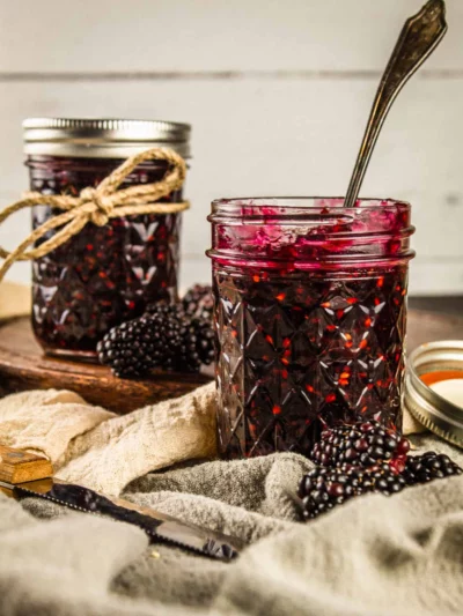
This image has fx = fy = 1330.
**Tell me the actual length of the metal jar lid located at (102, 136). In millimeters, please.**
66 mm

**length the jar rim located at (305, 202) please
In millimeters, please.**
71 mm

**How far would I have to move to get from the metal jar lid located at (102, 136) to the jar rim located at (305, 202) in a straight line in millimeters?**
96 mm

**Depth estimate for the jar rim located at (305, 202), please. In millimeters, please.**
488 mm

